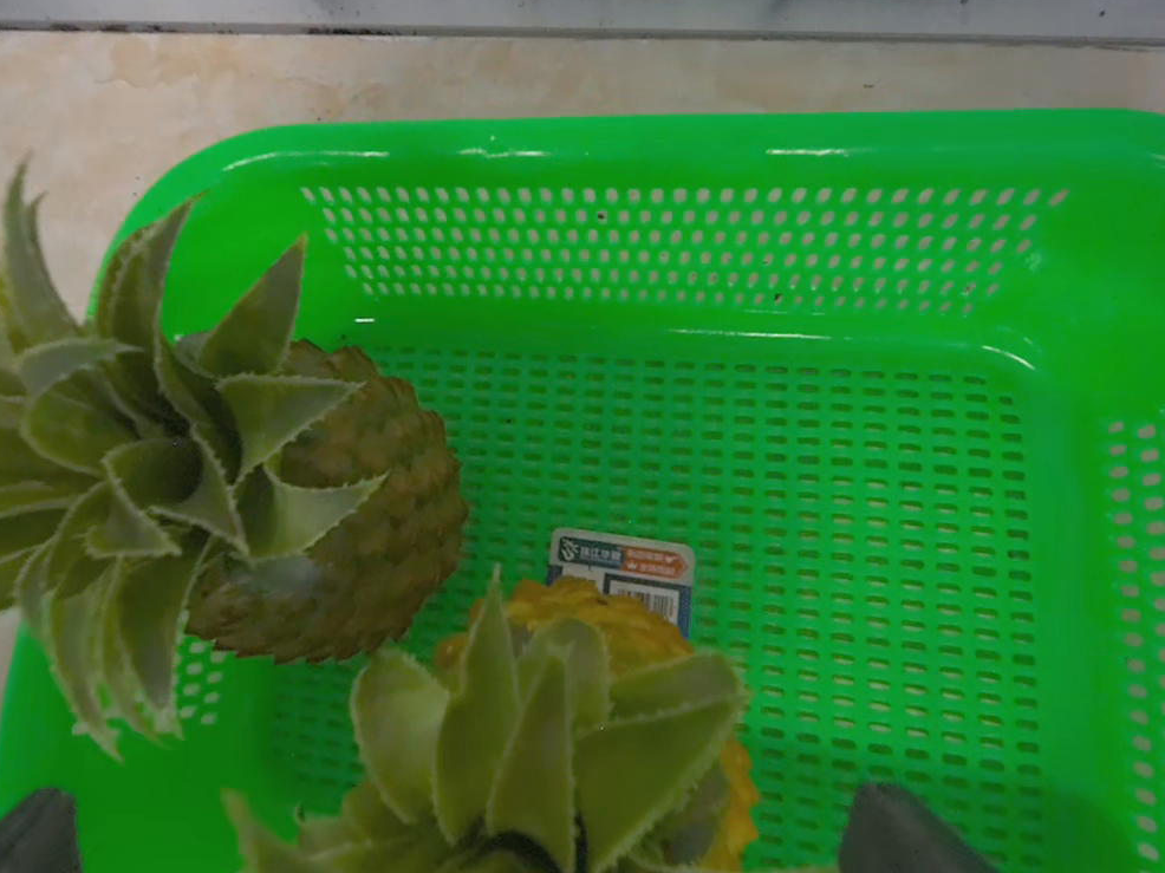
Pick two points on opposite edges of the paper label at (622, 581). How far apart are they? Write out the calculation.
Actual span ≈ 5.4 cm
Edge pixels: (548, 571), (692, 591)
Span in pixels = √((692 − 548)² + (591 − 571)²) = 145 px
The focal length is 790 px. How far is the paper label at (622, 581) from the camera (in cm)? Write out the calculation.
Depth = focal length × actual span / span in pixels = 790 × 5.4 / 145 = 29.4 cm
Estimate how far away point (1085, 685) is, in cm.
26.2
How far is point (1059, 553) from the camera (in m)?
0.27
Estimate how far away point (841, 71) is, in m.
0.34
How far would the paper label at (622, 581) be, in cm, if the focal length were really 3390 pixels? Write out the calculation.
Depth = focal length × actual span / span in pixels = 3390 × 5.4 / 145 = 126.2 cm
